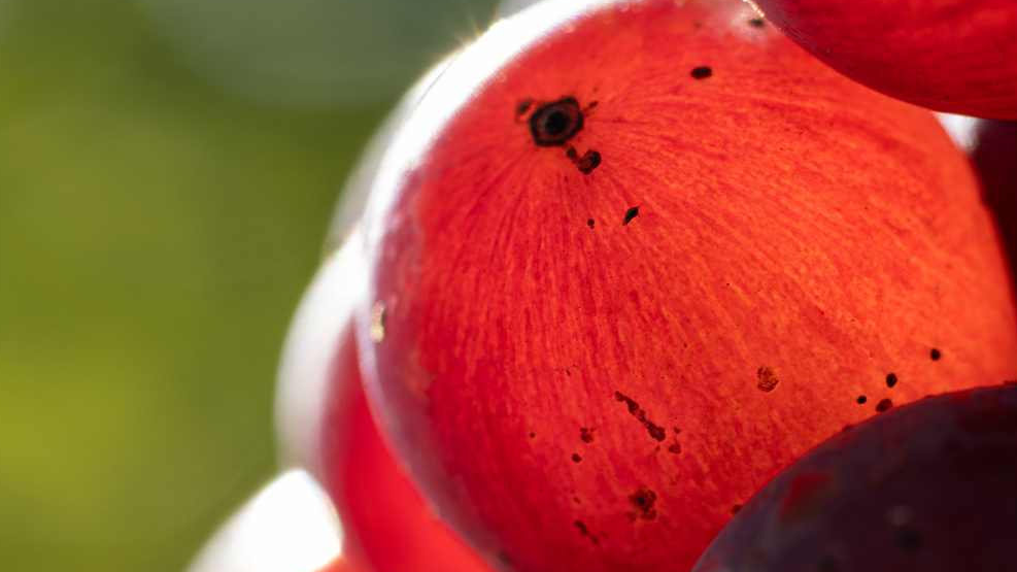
Input: How far back from the lens is the grape at (656, 280)?
Output: 4.5 cm
Input: Please estimate how far the grape at (656, 280) lies from the point at (840, 284).
Output: 0.5 cm
Input: depth from camera for the point at (603, 339)
Output: 4.5 cm
Input: Report the depth value at the point at (660, 355).
Output: 4.5 cm
Input: How far away does the point at (680, 398) sit from the point where this was shot?
Output: 4.5 cm
Input: Could you estimate how far the point at (840, 284) is from the camera?
Output: 4.5 cm
